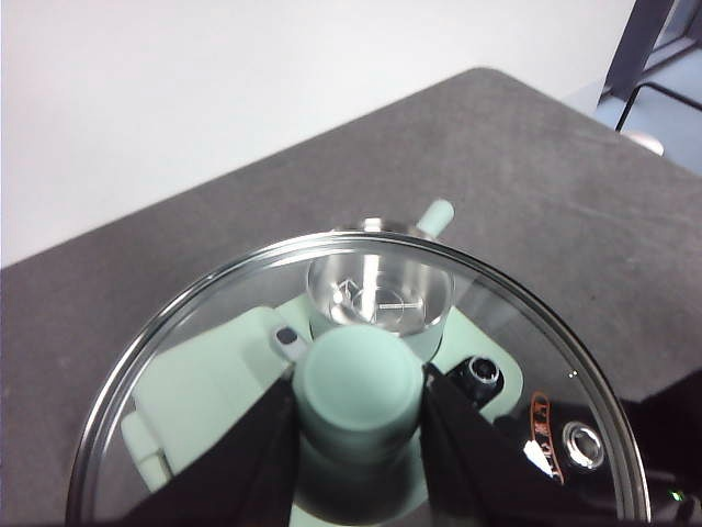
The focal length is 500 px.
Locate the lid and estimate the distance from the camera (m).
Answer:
(122, 374), 0.155 m

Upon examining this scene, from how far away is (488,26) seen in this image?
40.54 inches

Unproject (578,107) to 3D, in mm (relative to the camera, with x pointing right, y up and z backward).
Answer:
(664, 475, -1517)

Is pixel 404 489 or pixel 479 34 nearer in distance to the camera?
pixel 404 489

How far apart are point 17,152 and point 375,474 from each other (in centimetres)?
66.4

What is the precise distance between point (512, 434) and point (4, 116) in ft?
2.06

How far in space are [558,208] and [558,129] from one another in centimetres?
22.3

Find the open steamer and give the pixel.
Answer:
(378,290)

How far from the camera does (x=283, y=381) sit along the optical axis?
0.363ft

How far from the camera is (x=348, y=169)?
0.84 metres

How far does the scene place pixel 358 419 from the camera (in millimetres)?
99

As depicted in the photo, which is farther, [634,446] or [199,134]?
[199,134]

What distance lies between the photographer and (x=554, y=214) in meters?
0.78

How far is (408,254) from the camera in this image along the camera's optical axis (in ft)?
0.62

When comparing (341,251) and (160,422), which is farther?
(160,422)

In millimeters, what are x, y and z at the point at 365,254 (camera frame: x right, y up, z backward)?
(2, 4, -187)

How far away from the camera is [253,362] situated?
444mm

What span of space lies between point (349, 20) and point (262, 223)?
35.6 cm

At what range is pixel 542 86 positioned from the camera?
1317mm
